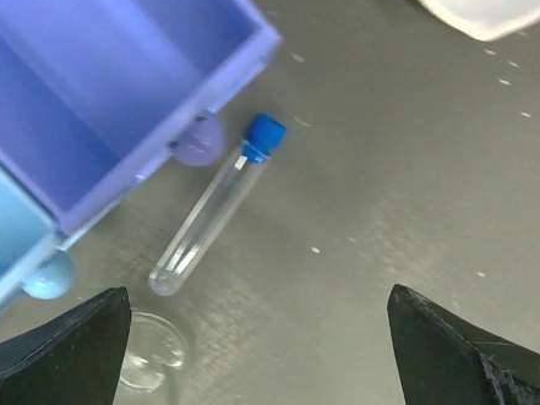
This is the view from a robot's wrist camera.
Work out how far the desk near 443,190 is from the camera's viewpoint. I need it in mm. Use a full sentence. The distance from the camera to the desk near 443,190 is 200 mm.
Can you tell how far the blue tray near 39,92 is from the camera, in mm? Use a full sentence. The blue tray near 39,92 has a depth from the camera of 176 mm.
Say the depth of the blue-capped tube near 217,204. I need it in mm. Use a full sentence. The depth of the blue-capped tube near 217,204 is 202 mm.
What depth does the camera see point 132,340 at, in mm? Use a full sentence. The distance from the camera to point 132,340 is 216 mm.
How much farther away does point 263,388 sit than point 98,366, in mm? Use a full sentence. The camera's distance to point 263,388 is greater than its distance to point 98,366 by 106 mm.
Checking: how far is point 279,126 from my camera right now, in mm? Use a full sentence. Point 279,126 is at a depth of 186 mm.
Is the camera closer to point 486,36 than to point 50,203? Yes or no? no
